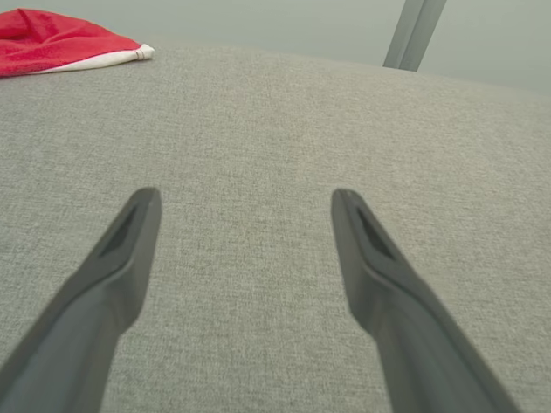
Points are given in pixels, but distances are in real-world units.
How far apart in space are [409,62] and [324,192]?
1.632ft

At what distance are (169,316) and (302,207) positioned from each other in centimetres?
10.0

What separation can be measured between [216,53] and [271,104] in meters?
0.104

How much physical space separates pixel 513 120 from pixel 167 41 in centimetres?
32.1

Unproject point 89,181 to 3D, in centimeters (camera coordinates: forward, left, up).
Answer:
(23.2, 10.5, 1.4)

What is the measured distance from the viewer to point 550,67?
0.667 metres

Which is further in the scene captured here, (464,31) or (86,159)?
(464,31)

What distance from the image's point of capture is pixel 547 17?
62.0 centimetres

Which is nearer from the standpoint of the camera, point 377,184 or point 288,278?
point 288,278

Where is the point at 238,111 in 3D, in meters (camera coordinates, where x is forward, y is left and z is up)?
(0.315, 0.028, 0.071)

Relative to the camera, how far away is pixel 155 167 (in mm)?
251

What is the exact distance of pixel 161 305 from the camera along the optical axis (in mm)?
189

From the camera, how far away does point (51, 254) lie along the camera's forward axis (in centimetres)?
19.5

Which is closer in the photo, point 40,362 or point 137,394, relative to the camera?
point 40,362

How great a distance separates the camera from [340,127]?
32.2 centimetres

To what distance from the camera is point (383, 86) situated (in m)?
0.395

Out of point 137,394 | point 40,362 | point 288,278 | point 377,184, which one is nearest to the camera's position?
point 40,362

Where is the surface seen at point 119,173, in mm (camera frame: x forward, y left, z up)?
(242, 91, 19)

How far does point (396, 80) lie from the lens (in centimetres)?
41.0

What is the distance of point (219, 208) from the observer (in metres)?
0.235

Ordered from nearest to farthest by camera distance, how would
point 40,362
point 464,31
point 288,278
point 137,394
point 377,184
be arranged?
point 40,362 → point 137,394 → point 288,278 → point 377,184 → point 464,31

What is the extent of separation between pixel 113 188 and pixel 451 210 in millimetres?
201

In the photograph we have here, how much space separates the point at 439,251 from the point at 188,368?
150 mm
